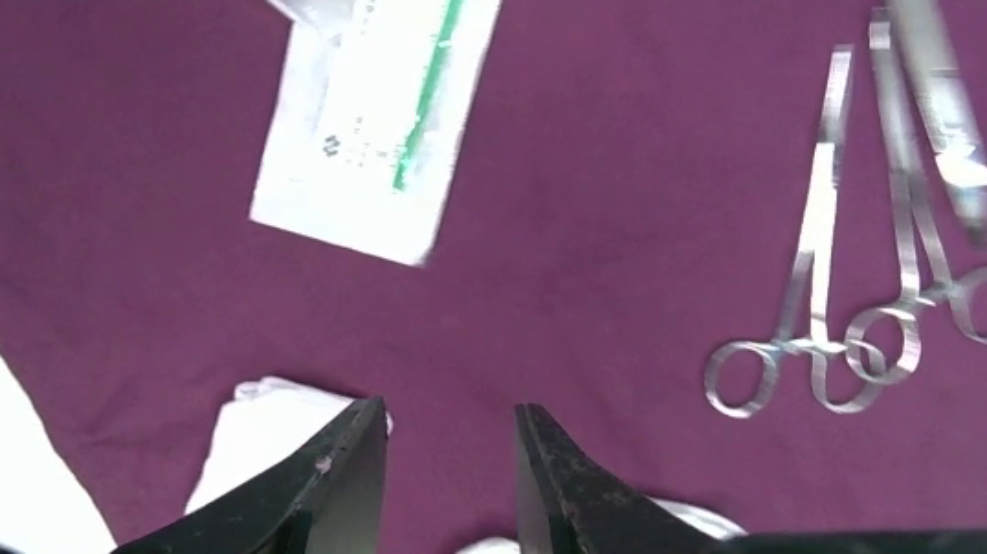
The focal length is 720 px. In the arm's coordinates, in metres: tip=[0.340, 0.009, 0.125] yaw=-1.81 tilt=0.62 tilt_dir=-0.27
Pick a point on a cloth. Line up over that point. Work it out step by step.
Cloth: pixel (79, 61)
Where the gripper would land: (452, 303)
Error right in the picture ≈ -0.115 m
Error up in the picture ≈ 0.080 m
Picture right, in the arm's axes = (cos(yaw), sin(yaw)) = (cos(-1.81), sin(-1.81)) = (-0.237, -0.972)
Picture up, in the arm's axes = (-sin(yaw), cos(yaw)) = (0.972, -0.237)
Move = error right × picture right + error up × picture up = -0.115 × (-0.237, -0.972) + 0.080 × (0.972, -0.237) = (0.105, 0.093) m
Goal = tip + move = (0.340, 0.009) + (0.105, 0.093) = (0.445, 0.102) m
Distance to move = √(0.105² + 0.093²) = 0.140 m
Already lined up (within 0.02 m)? 0.140 ≥ 0.02, so no
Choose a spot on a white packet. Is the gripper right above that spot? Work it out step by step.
White packet: pixel (373, 98)
Where the gripper would land: (452, 303)
Error right in the picture ≈ -0.024 m
Error up in the picture ≈ 0.067 m
Picture right, in the arm's axes = (cos(yaw), sin(yaw)) = (cos(-1.81), sin(-1.81)) = (-0.237, -0.972)
Picture up, in the arm's axes = (-sin(yaw), cos(yaw)) = (0.972, -0.237)
Move = error right × picture right + error up × picture up = -0.024 × (-0.237, -0.972) + 0.067 × (0.972, -0.237) = (0.071, 0.007) m
Goal = tip + move = (0.340, 0.009) + (0.071, 0.007) = (0.411, 0.016) m
Distance to move = √(0.071² + 0.007²) = 0.071 m
Lined up (within 0.02 m)? 0.071 ≥ 0.02, so no
